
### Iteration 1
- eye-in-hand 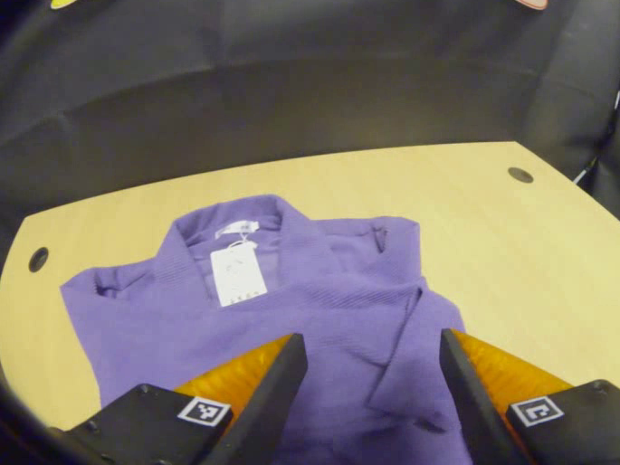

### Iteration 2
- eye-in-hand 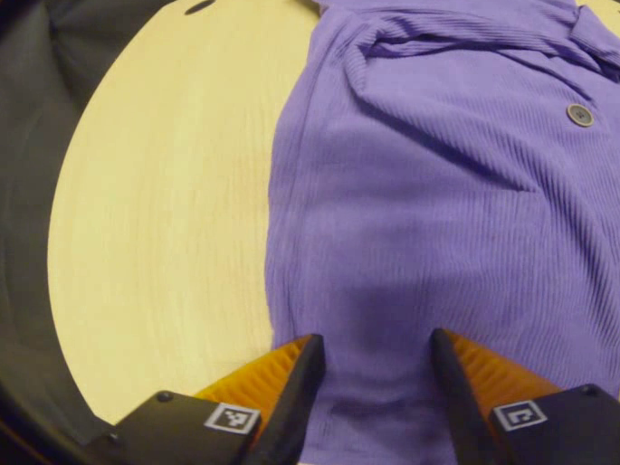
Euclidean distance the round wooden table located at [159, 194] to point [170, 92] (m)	0.135
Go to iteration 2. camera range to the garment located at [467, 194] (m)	0.137
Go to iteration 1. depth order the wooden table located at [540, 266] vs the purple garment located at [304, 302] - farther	wooden table
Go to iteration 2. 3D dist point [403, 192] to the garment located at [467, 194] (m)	0.036
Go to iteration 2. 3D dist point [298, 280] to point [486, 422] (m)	0.120
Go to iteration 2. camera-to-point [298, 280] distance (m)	0.157
